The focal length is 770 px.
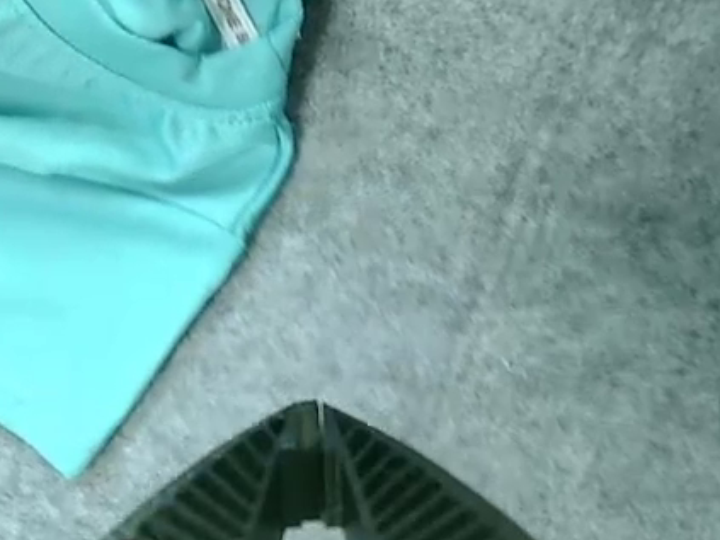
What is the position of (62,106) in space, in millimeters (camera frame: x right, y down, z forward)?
(-94, -52, 246)

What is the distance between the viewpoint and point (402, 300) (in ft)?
0.809

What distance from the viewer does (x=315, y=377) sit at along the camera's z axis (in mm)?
252

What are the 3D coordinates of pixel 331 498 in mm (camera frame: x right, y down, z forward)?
(-5, 36, 121)

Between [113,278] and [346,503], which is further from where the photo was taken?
[113,278]

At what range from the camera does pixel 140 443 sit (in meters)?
0.264

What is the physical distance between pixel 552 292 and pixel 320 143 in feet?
0.288

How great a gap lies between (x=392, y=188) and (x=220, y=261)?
0.198 feet

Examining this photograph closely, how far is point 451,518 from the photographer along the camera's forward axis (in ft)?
0.328

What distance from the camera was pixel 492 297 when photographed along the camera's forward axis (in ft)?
0.794

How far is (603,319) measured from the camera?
0.236 m

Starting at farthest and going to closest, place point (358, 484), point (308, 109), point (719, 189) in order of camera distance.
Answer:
point (308, 109) → point (719, 189) → point (358, 484)

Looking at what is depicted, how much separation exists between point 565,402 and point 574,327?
24 mm

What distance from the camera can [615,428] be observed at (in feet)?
0.773

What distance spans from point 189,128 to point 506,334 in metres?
0.117

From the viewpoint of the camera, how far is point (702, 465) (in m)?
0.231

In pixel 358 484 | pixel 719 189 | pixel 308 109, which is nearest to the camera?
pixel 358 484

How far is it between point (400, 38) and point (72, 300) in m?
0.139

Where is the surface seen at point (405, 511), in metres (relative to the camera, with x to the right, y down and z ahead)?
(0.006, 0.033, 0.102)

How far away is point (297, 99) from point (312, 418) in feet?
0.478

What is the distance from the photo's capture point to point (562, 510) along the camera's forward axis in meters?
0.237

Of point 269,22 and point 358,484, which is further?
point 269,22

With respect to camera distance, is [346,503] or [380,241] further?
[380,241]
